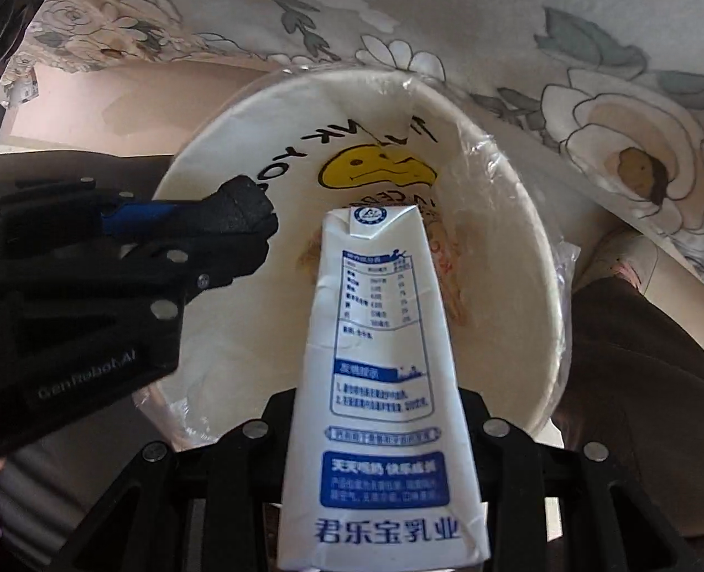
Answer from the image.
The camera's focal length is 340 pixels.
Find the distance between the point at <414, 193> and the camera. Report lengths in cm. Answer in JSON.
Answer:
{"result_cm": 31.0}
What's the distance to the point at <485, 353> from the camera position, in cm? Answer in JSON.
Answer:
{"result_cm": 23.0}
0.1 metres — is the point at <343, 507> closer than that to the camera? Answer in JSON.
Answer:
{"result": true}
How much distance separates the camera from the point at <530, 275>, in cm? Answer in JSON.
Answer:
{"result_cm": 13.9}
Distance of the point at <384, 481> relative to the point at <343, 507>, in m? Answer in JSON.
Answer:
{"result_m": 0.010}
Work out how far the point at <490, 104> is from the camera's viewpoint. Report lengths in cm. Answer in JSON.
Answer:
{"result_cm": 12.8}
